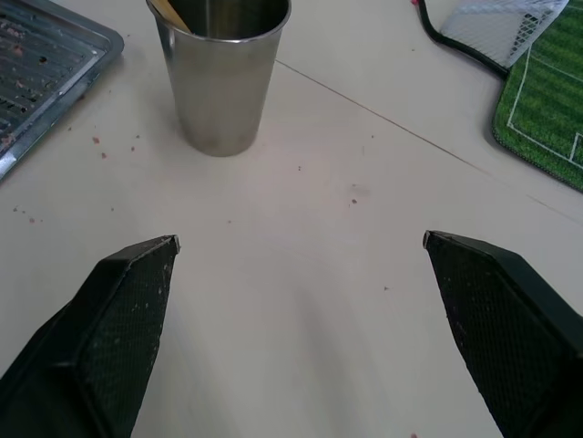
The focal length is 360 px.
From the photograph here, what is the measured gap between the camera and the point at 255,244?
0.689 ft

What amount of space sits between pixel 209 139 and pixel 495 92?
261mm

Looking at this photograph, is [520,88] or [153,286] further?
[520,88]

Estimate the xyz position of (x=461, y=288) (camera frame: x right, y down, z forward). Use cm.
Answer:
(4.1, 1.6, 8.4)

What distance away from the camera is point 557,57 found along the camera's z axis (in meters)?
0.33

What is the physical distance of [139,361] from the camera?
74 mm

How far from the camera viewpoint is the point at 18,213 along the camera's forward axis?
19.7cm

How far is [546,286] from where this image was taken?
0.07 meters

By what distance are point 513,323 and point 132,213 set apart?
0.19 metres

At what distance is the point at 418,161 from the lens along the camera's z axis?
263 mm

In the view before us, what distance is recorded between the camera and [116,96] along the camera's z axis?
9.69 inches

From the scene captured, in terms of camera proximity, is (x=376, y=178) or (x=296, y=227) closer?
(x=296, y=227)

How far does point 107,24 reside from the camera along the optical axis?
0.945 feet

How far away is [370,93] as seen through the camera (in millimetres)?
291

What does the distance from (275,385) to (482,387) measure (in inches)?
4.61

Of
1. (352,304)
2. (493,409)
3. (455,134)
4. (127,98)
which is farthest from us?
(455,134)

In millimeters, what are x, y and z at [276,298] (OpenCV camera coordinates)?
(-5, 42, 195)

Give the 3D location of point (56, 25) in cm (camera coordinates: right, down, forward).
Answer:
(-16.9, -14.4, 26.3)

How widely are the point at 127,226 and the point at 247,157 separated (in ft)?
0.28

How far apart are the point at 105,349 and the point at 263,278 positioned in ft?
0.46

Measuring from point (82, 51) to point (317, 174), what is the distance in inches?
7.40

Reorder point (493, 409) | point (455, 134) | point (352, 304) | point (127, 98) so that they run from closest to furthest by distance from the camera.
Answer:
point (493, 409), point (352, 304), point (127, 98), point (455, 134)

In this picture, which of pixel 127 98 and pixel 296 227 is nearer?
pixel 296 227
